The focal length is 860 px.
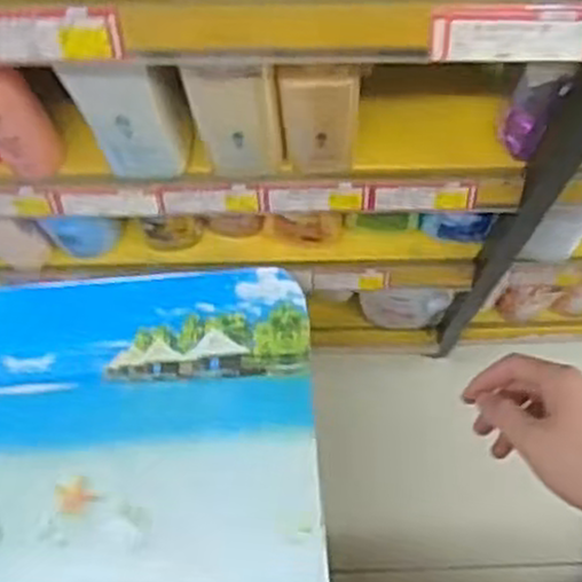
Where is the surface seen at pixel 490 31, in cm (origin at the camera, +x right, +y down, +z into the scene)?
(12.2, -15.8, 50.7)

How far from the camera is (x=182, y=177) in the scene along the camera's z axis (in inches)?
30.26

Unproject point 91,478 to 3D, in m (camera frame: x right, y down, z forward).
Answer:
(-0.215, 0.201, 0.980)

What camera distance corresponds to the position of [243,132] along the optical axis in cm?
69.7

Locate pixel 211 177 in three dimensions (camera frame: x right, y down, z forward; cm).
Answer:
(-7.0, -10.2, 77.0)

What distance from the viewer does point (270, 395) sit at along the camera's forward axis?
0.988 m

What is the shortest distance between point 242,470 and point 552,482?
0.499 meters

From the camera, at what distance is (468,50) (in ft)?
1.696

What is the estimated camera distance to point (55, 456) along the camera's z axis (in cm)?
98.6

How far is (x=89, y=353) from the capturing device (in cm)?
100.6

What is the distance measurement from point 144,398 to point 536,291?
583 millimetres

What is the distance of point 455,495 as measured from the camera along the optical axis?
137.6cm

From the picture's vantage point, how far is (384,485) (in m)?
1.403

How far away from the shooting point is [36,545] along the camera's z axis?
960 millimetres

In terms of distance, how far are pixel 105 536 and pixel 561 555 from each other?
70.0 centimetres

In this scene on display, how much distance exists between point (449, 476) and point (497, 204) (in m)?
0.707

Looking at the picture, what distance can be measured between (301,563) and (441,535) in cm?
49.3
